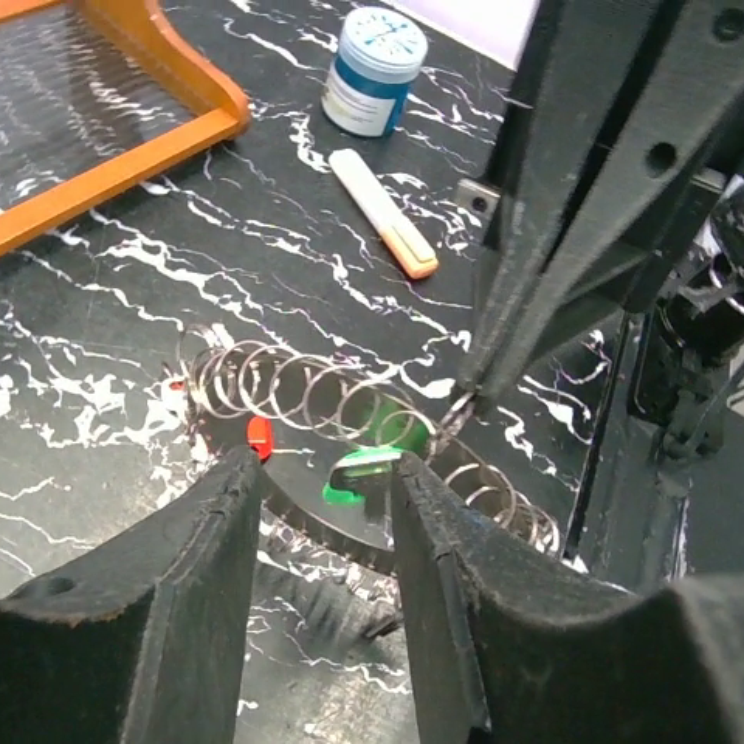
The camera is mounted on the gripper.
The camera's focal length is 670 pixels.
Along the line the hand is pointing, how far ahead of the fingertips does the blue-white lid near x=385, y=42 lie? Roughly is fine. 16 inches
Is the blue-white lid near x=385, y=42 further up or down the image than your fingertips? up
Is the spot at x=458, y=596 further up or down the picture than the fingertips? down
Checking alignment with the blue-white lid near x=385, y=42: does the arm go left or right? right
